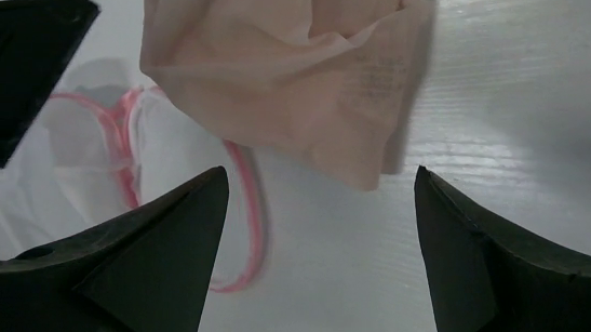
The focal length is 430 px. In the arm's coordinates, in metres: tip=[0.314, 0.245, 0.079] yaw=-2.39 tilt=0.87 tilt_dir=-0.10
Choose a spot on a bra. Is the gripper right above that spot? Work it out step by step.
Bra: pixel (283, 42)
Spot straight below the gripper: (412, 137)
Offset right in the picture ≈ -0.038 m
Offset up in the picture ≈ 0.045 m
Picture right, in the arm's axes = (cos(yaw), sin(yaw)) = (cos(-2.39), sin(-2.39)) = (-0.731, -0.683)
Picture up, in the arm's axes = (-sin(yaw), cos(yaw)) = (0.683, -0.731)
Move = offset right · picture right + offset up · picture up = -0.038 · (-0.731, -0.683) + 0.045 · (0.683, -0.731) = (0.059, -0.007) m
New position = tip + move = (0.314, 0.245) + (0.059, -0.007) = (0.373, 0.238) m
Distance to move = √(0.059² + (-0.007)²) = 0.059 m
Lined up (within 0.02 m)? 0.059 ≥ 0.02, so no
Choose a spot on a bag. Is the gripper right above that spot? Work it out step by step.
Bag: pixel (83, 162)
Spot straight below the gripper: (412, 137)
Offset right in the picture ≈ -0.270 m
Offset up in the picture ≈ -0.059 m
Picture right, in the arm's axes = (cos(yaw), sin(yaw)) = (cos(-2.39), sin(-2.39)) = (-0.731, -0.683)
Picture up, in the arm's axes = (-sin(yaw), cos(yaw)) = (0.683, -0.731)
Move = offset right · picture right + offset up · picture up = -0.270 · (-0.731, -0.683) + (-0.059) · (0.683, -0.731) = (0.157, 0.228) m
New position = tip + move = (0.314, 0.245) + (0.157, 0.228) = (0.471, 0.473) m
Distance to move = √(0.157² + 0.228²) = 0.277 m
Lined up (within 0.02 m)? 0.277 ≥ 0.02, so no
